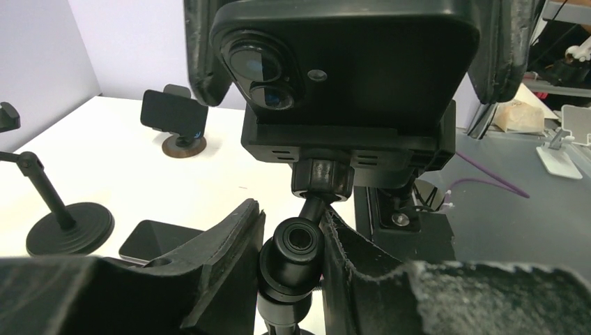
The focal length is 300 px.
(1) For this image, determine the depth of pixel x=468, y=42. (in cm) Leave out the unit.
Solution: 8.1
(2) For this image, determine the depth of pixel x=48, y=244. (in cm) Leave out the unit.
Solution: 43.3
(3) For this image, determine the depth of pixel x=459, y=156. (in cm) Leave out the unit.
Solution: 69.7
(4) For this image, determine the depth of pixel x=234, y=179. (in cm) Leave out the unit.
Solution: 59.2
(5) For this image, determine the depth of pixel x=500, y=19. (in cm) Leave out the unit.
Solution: 8.5
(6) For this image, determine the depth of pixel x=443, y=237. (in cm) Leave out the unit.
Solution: 50.4
